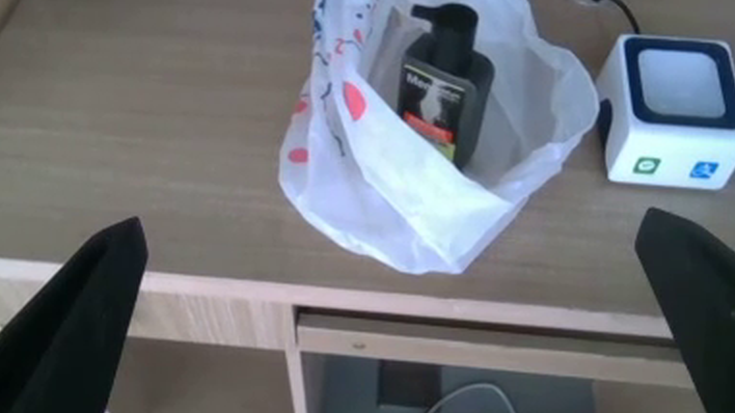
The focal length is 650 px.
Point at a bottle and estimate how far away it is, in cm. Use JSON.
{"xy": [448, 70], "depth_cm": 43.9}
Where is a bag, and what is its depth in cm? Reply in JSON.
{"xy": [409, 211], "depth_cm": 42.7}
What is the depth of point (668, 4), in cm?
64.2
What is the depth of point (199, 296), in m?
0.517
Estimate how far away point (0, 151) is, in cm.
52.9
